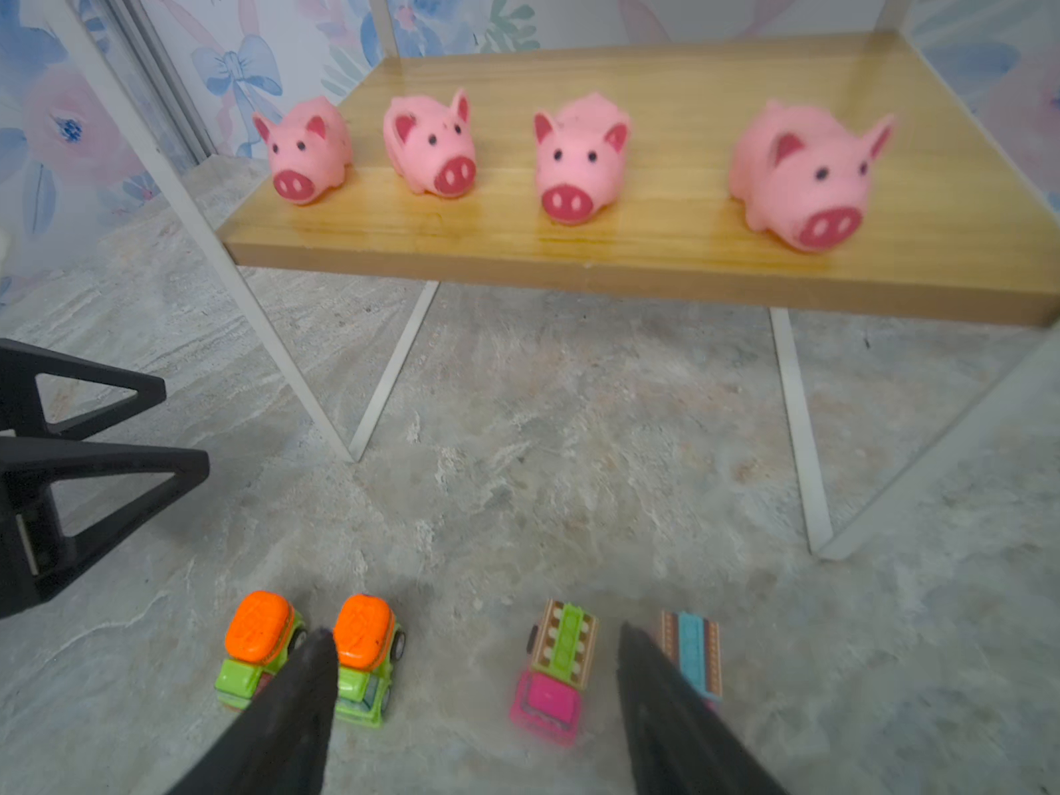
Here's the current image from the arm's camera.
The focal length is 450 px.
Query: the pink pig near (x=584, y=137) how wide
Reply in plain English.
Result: I'd put it at 2.9 centimeters.
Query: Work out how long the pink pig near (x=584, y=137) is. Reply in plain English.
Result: around 4.4 centimeters
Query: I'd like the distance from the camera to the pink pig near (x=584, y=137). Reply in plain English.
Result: About 14.6 centimeters from the camera.
